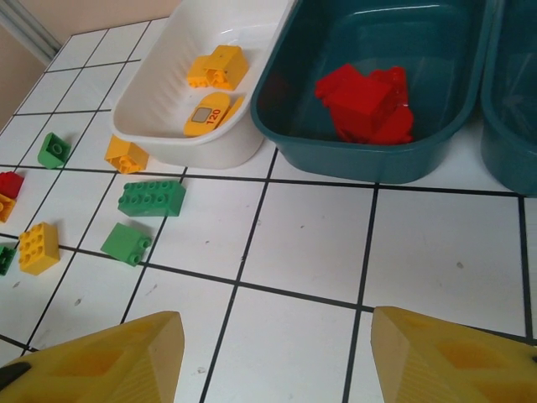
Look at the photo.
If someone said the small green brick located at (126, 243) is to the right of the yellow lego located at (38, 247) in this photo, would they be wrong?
no
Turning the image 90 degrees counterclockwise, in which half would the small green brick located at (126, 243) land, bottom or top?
bottom
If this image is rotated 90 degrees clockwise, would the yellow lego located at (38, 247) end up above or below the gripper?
above
